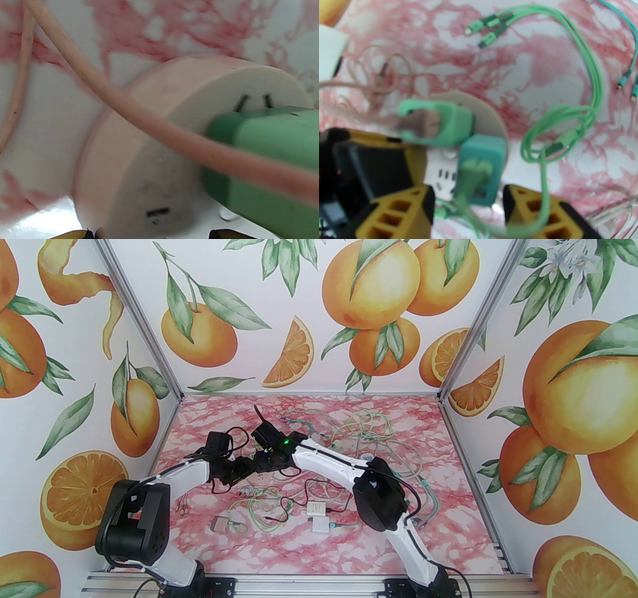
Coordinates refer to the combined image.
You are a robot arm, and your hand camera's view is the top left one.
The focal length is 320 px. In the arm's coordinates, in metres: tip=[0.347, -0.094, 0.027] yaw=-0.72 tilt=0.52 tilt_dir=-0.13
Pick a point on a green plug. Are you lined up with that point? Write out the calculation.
Green plug: pixel (299, 165)
Where the gripper would land: (133, 233)
Gap right in the picture ≈ 0.021 m
Gap up in the picture ≈ 0.035 m
Picture right, in the arm's axes = (cos(yaw), sin(yaw)) = (cos(-0.72), sin(-0.72)) = (0.752, -0.659)
Picture up, in the arm's axes = (-sin(yaw), cos(yaw)) = (0.659, 0.752)
Move = gap right × picture right + gap up × picture up = 0.021 × (0.752, -0.659) + 0.035 × (0.659, 0.752) = (0.039, 0.012) m
Goal = tip + move = (0.347, -0.094) + (0.039, 0.012) = (0.386, -0.082) m
Distance to move = √(0.039² + 0.012²) = 0.041 m
Lined up (within 0.02 m)? 0.041 ≥ 0.02, so no
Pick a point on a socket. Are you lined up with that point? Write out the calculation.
Socket: pixel (141, 175)
Where the gripper would land: (133, 233)
Gap right in the picture ≈ 0.000 m
Gap up in the picture ≈ 0.025 m
Picture right, in the arm's axes = (cos(yaw), sin(yaw)) = (cos(-0.72), sin(-0.72)) = (0.752, -0.659)
Picture up, in the arm's axes = (-sin(yaw), cos(yaw)) = (0.659, 0.752)
Move = gap right × picture right + gap up × picture up = 0.000 × (0.752, -0.659) + 0.025 × (0.659, 0.752) = (0.016, 0.019) m
Goal = tip + move = (0.347, -0.094) + (0.016, 0.019) = (0.363, -0.075) m
Distance to move = √(0.016² + 0.019²) = 0.025 m
Lined up (within 0.02 m)? 0.025 ≥ 0.02, so no
